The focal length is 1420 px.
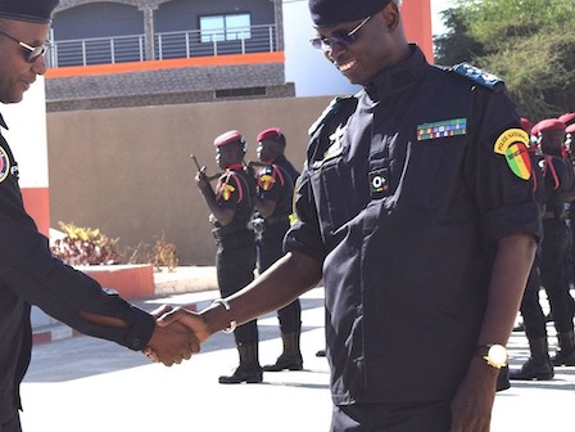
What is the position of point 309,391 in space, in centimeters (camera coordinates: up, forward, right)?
(-135, 1099, 17)

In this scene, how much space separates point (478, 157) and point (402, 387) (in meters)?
0.62

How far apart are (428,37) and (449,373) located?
11.9 meters

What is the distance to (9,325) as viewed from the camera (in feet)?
13.0

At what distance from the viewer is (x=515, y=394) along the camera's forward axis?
10.6 m

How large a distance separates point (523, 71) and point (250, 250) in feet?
127

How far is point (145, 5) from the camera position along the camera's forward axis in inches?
1924

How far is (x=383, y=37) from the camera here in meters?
3.85

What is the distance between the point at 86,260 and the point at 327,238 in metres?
18.8

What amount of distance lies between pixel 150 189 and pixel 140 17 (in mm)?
23286

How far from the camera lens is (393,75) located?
382 cm

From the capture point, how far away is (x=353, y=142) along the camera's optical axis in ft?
12.7

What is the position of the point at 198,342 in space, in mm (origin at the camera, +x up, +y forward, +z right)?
(-415, 4651, -292)

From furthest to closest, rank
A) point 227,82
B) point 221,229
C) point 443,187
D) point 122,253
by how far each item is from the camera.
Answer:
point 227,82, point 122,253, point 221,229, point 443,187

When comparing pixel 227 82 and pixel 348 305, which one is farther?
pixel 227 82

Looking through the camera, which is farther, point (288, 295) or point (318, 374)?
point (318, 374)

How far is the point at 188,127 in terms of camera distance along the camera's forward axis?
27.2 metres

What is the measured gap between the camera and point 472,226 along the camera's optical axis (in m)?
3.72

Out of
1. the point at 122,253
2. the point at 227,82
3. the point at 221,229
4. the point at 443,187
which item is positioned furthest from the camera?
the point at 227,82

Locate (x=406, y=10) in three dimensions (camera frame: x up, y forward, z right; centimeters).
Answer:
(206, 1436, 119)

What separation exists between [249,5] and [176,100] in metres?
4.45

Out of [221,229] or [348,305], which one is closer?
[348,305]

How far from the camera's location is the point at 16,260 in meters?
3.87
